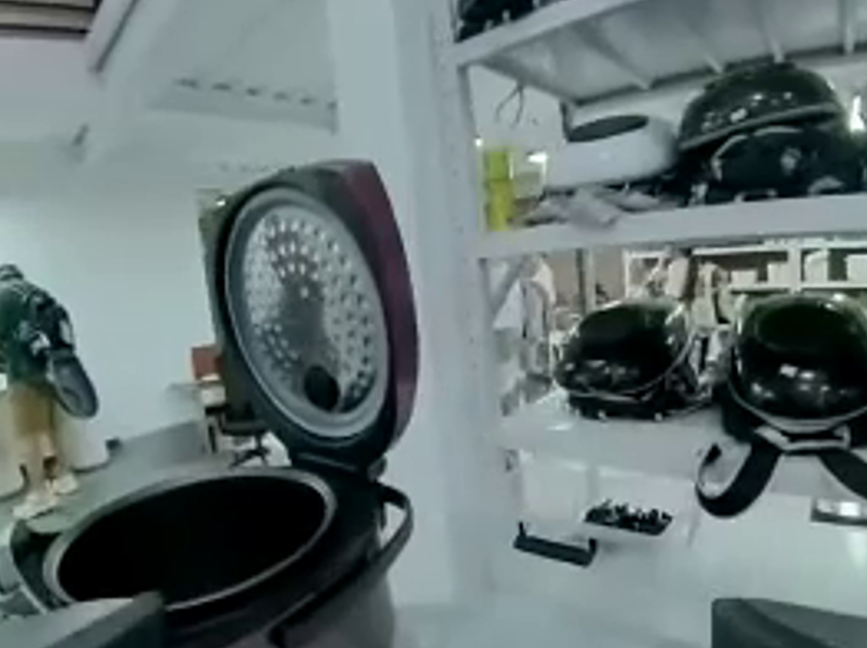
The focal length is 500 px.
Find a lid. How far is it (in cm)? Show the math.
Pixel: (312, 276)
Edges: (287, 174), (346, 469)
Size in the image = sqrt((346 - 287)^2 + (469 - 174)^2) = 301 px
Physical size: about 27.2 cm
Depth = focal length * physical size / size in the image = 500 * 27.2 / 301 = 45.2 cm
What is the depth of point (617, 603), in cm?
106.3
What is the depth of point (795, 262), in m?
4.68
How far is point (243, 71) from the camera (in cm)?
293.4
